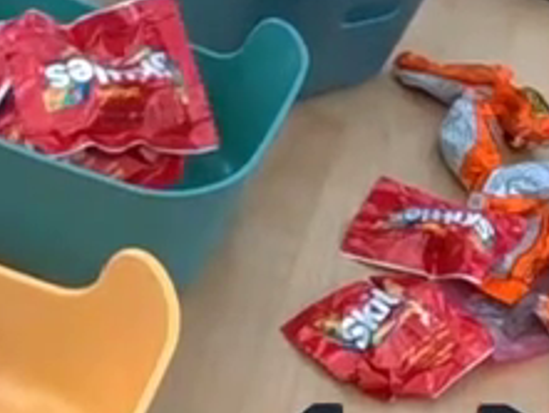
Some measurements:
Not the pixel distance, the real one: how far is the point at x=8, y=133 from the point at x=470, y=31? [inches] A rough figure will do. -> 15 inches
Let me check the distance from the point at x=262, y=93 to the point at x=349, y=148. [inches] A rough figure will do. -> 4 inches
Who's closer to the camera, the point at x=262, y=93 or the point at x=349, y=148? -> The point at x=262, y=93
